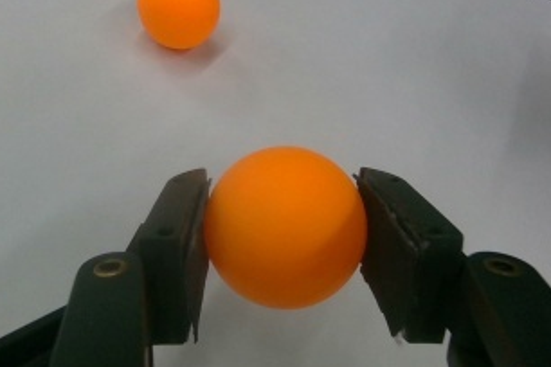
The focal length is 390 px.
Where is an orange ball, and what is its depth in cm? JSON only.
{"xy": [285, 216], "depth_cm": 7.5}
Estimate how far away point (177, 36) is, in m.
0.18
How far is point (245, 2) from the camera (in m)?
0.24
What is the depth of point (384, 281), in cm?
8.1
